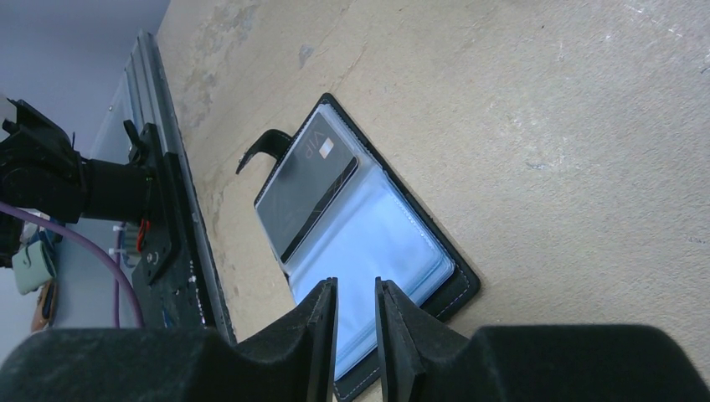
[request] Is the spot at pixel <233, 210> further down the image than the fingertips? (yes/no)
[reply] No.
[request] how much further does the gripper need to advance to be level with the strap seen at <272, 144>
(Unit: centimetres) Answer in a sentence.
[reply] Measured along the approach axis, the fingertips are short of the strap seen at <272, 144> by 12.7 centimetres.
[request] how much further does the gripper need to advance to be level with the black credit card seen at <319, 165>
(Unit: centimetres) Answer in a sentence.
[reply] Measured along the approach axis, the fingertips are short of the black credit card seen at <319, 165> by 8.9 centimetres.
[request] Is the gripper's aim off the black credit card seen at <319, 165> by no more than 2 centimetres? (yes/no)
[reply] No
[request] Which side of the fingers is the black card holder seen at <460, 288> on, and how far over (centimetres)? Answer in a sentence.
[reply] Measured sideways from the fingers, the position of the black card holder seen at <460, 288> is 4.5 centimetres right.
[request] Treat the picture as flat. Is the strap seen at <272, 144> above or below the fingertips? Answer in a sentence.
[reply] In the picture, the strap seen at <272, 144> is above the fingertips.
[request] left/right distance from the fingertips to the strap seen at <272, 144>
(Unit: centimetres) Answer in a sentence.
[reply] In the left-right direction, the strap seen at <272, 144> is displaced from the claw by 6.1 centimetres left.
